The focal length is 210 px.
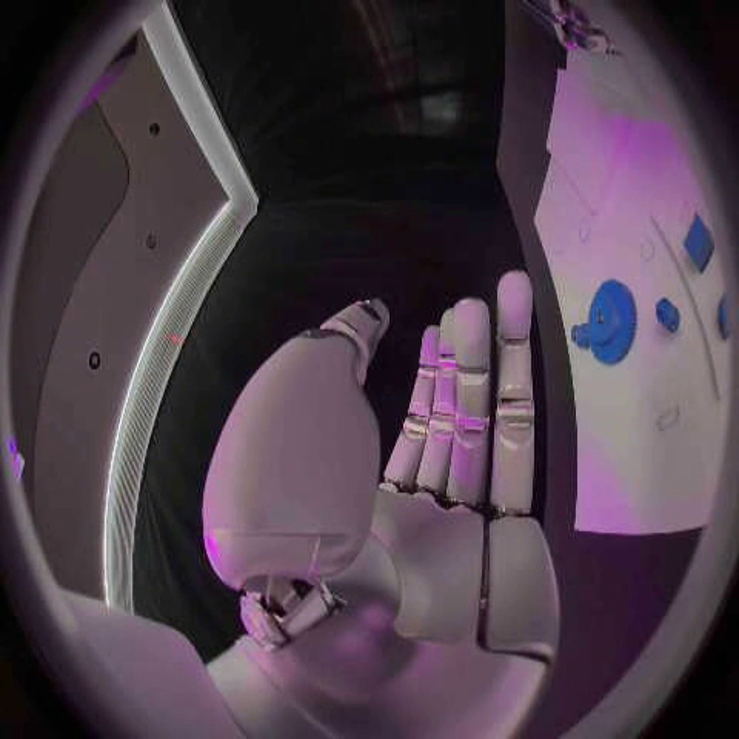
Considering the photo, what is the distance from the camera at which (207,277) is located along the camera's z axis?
106.6 centimetres

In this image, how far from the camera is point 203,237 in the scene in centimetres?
99.9

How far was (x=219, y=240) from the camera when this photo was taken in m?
1.080
